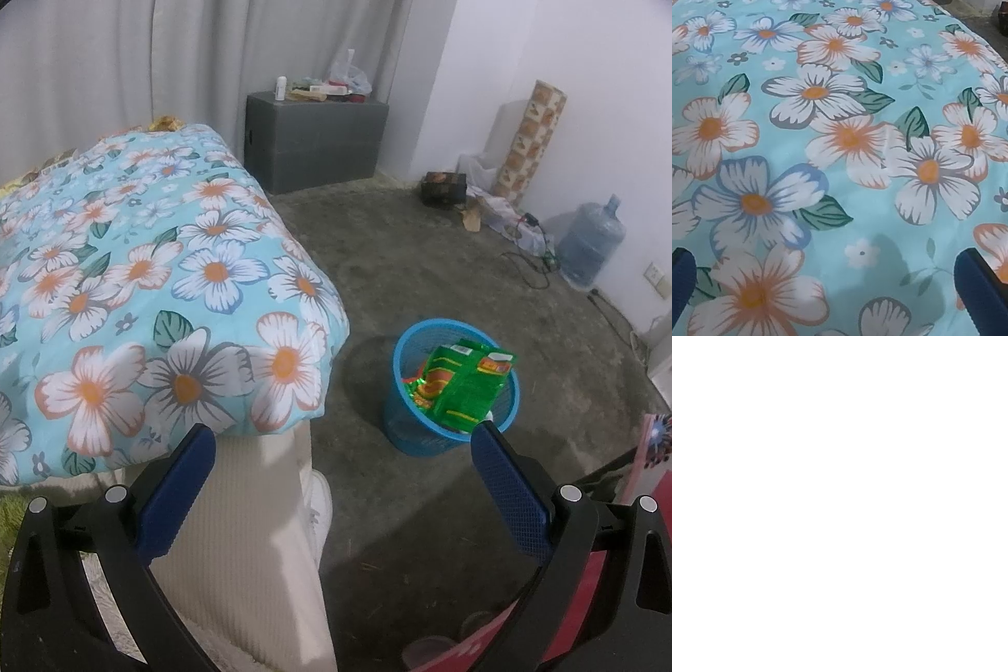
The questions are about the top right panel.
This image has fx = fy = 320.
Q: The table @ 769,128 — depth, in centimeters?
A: About 21.6 cm from the camera.
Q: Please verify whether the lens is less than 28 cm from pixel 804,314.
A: yes
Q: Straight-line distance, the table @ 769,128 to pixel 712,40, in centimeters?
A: Around 13.5 cm.
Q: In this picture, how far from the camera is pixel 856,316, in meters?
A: Somewhere near 0.149 m.
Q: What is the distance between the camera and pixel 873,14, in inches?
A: About 12.7 in from the camera.
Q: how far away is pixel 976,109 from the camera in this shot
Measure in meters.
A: I'd say 0.248 m.
